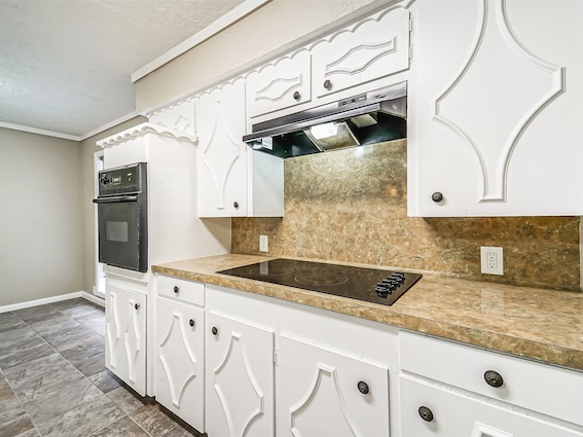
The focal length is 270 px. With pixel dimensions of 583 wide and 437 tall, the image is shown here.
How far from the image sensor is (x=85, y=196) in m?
4.46

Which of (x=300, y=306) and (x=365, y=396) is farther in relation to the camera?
(x=300, y=306)

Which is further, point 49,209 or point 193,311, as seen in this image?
point 49,209

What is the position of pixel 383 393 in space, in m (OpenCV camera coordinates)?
(0.32, 0.61, 0.93)

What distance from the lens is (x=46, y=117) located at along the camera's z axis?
3585 millimetres

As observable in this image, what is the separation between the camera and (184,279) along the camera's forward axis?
1.63 meters

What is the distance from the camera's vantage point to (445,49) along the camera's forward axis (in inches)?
41.5

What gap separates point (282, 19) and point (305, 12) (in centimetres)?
16

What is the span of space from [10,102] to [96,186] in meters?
1.35

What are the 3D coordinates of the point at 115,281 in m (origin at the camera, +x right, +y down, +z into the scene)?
(-1.34, 0.48, 2.11)

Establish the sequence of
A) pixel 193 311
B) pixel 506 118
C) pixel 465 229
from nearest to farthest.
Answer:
1. pixel 506 118
2. pixel 465 229
3. pixel 193 311

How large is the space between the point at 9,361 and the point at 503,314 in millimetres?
3823

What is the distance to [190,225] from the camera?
2025 millimetres

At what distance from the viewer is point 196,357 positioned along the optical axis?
157cm

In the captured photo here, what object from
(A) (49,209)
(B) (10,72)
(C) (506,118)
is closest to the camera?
(C) (506,118)

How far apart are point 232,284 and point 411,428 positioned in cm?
91

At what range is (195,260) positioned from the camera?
1.97 meters

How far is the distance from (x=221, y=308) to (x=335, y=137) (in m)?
1.14

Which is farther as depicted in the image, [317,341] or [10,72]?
[10,72]

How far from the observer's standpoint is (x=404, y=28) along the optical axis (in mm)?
1157

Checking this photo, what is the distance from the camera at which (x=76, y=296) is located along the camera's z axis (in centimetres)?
448

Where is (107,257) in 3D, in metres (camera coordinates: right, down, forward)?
(-1.36, 0.29, 2.05)

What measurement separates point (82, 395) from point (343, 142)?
2.60m
